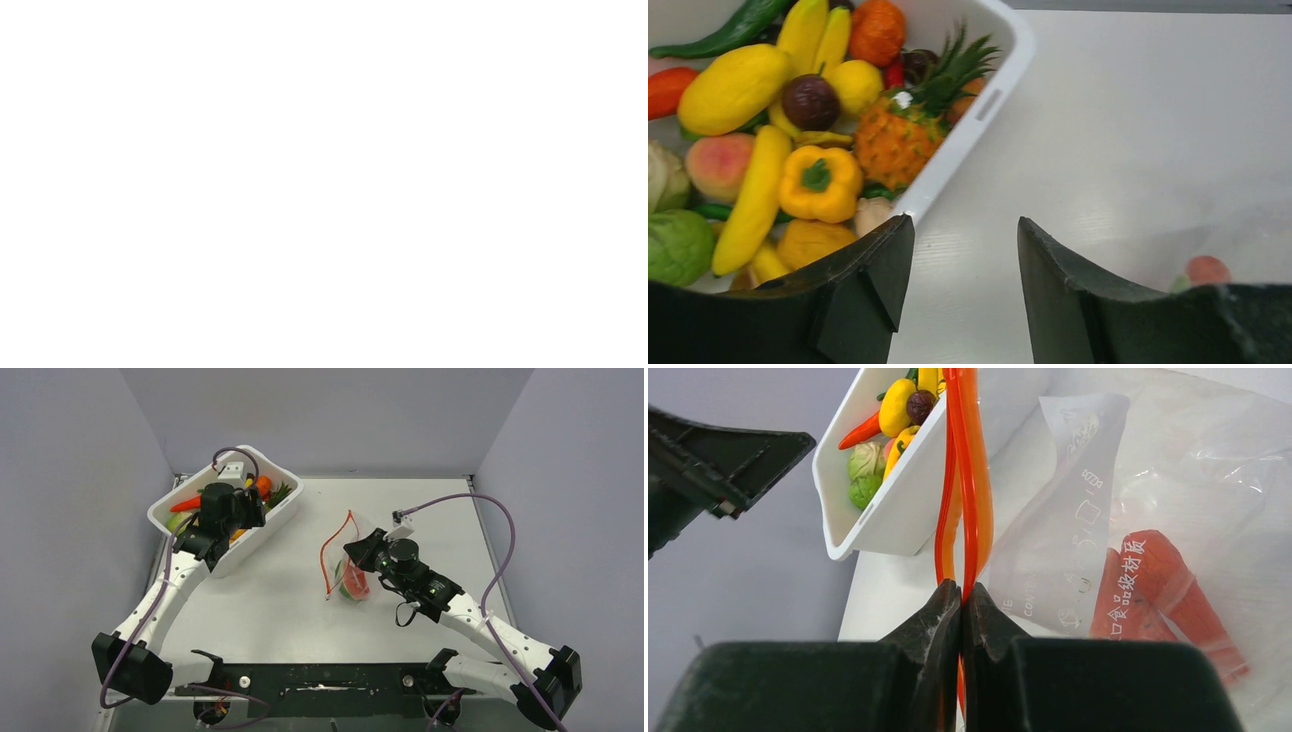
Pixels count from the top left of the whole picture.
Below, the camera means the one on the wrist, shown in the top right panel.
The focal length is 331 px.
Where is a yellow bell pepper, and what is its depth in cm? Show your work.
Location: (819, 182)
Endpoints: (815, 218), (826, 150)
Apparent span = √((826 − 815)² + (218 − 150)²) = 69 px
Physical span ≈ 6.5 cm
Depth = focal length × physical span ÷ apparent span = 331 × 6.5 ÷ 69 = 31.2 cm
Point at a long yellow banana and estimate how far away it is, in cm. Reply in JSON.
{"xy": [755, 201], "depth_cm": 30.1}
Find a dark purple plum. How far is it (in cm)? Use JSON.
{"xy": [810, 100], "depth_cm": 32.1}
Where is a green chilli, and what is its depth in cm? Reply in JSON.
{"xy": [731, 30], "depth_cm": 34.9}
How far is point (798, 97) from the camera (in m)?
0.319
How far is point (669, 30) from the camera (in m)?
0.311
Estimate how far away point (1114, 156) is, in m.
0.479
